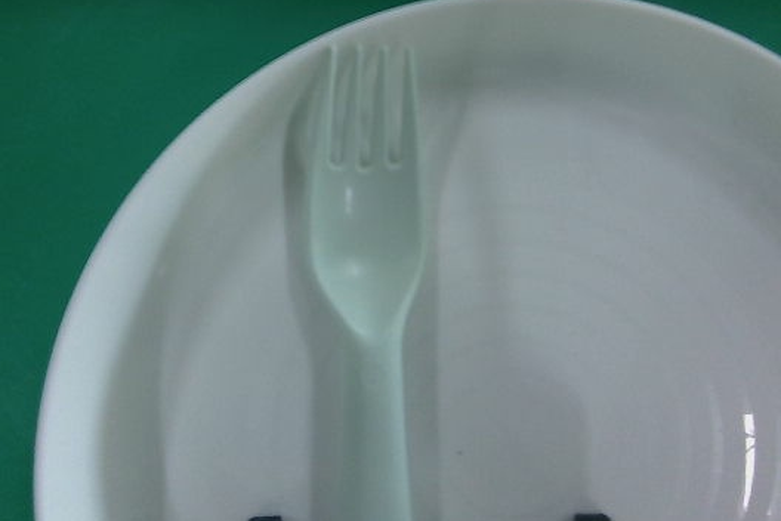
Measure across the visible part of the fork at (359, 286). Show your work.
True span ≈ 2.0 cm
Edges: (318, 286), (417, 286)
Apparent span = 417 - 318 = 99 px
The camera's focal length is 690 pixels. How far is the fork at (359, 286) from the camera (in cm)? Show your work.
Depth = focal length × true span / apparent span = 690 × 2.0 / 99 = 13.9 cm
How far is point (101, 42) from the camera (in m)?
0.147
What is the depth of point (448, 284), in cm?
13.9
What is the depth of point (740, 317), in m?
0.138
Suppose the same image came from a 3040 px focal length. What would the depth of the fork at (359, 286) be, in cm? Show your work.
Depth = focal length × true span / apparent span = 3040 × 2.0 / 99 = 61.4 cm
